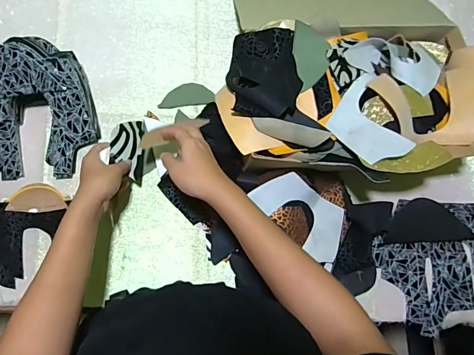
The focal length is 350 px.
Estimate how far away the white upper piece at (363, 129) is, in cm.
48.3
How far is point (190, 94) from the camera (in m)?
0.627
